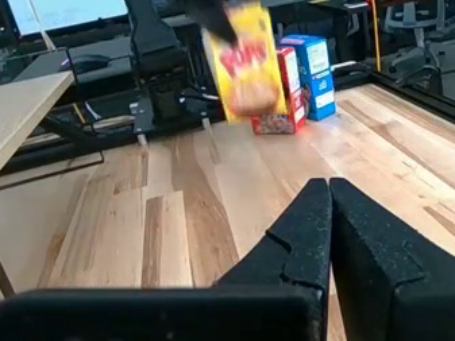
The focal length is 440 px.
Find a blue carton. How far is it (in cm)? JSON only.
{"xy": [311, 46], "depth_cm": 65.2}
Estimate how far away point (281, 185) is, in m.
0.52
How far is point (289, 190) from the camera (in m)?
0.50
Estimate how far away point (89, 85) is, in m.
1.05
